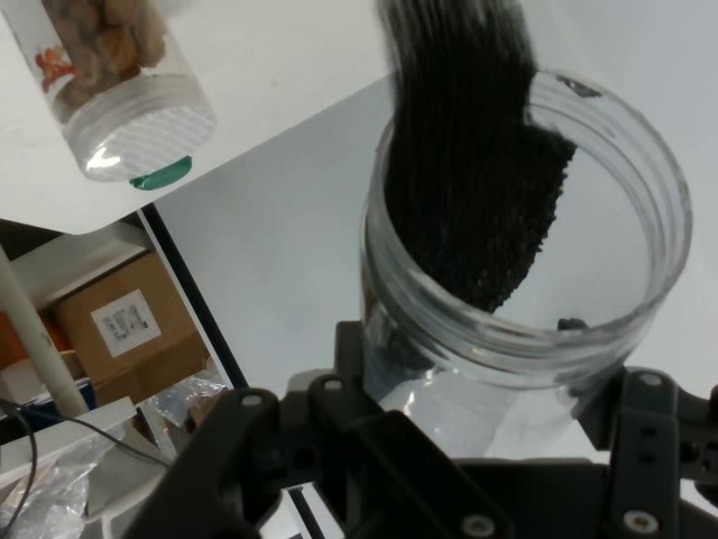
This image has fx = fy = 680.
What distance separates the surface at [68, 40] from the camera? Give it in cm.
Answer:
About 28.6 centimetres
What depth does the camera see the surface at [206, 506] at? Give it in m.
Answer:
About 0.103 metres
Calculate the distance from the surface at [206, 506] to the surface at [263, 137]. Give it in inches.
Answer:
About 26.5 inches
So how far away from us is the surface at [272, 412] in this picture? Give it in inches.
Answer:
About 5.3 inches
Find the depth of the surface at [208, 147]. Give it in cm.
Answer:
About 69.3 centimetres
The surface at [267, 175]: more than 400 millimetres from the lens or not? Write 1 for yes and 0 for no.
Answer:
1
